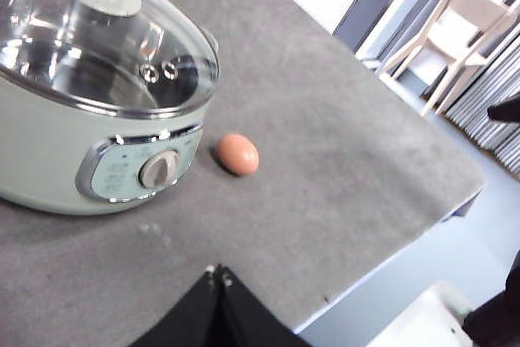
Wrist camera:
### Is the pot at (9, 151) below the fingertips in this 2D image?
no

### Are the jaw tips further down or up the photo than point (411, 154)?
down

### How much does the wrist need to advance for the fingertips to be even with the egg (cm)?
41.3

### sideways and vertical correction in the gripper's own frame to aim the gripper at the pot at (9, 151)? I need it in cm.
15.5 to the left and 2.1 down

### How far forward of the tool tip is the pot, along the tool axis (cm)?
21.5

